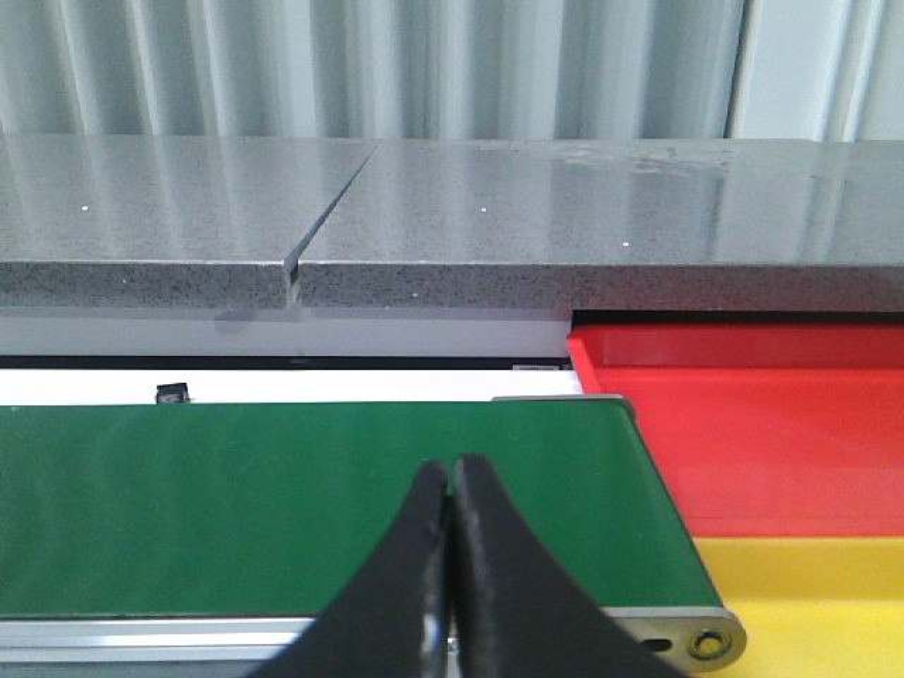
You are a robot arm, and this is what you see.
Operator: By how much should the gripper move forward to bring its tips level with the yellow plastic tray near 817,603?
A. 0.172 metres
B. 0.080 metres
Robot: A
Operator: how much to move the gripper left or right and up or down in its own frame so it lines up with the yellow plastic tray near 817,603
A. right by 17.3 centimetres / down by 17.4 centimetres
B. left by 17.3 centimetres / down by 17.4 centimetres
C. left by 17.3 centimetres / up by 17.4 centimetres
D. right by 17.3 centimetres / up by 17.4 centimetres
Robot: A
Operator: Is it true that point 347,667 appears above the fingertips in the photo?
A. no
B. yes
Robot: A
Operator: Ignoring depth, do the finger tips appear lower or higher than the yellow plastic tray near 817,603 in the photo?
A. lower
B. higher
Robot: B
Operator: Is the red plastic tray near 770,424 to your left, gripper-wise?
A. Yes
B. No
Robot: B
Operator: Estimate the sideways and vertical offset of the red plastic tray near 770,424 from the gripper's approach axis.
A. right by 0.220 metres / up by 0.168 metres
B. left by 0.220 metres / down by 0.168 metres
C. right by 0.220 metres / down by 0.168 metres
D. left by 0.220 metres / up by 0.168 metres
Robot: C
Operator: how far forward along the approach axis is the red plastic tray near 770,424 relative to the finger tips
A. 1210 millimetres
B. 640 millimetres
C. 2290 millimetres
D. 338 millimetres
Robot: D
